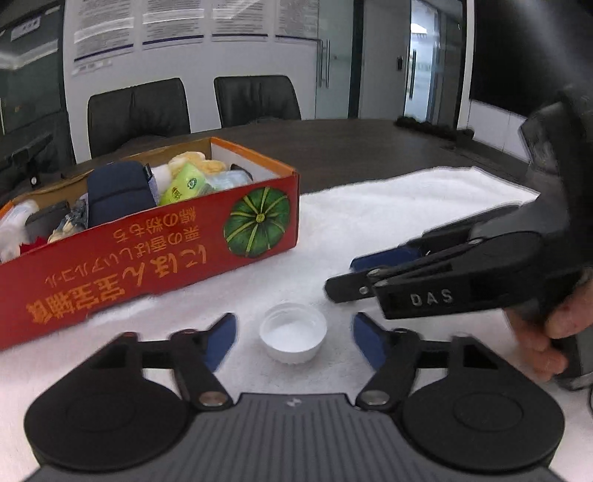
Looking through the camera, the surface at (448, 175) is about 44 cm away.
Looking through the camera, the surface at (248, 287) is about 21 cm away.
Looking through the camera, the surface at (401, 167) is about 49 cm away.
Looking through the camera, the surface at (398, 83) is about 324 cm away.
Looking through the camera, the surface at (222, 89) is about 124 cm away.
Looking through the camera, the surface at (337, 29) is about 244 cm away.
